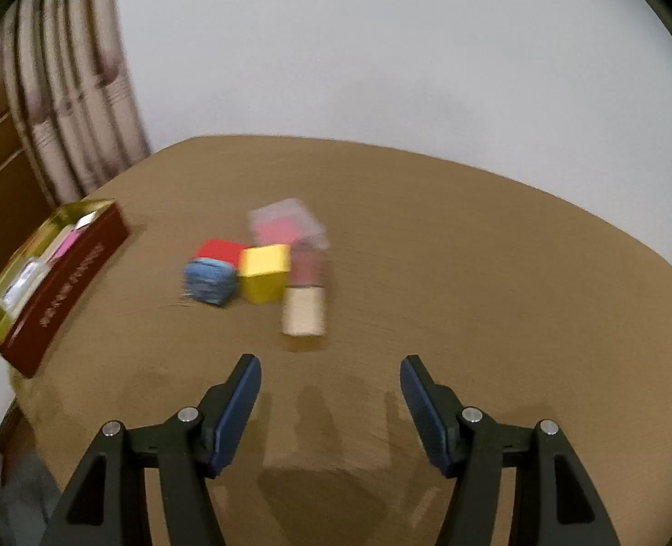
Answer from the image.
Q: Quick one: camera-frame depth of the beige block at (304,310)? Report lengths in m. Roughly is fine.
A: ~0.17 m
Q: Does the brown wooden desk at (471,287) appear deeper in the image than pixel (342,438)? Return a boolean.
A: true
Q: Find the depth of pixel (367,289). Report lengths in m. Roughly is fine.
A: ~0.20 m
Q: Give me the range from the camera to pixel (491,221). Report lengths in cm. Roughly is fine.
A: ~25 cm
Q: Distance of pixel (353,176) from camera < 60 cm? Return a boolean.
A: true
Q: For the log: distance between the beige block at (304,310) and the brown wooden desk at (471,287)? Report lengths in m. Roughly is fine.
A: ~0.12 m
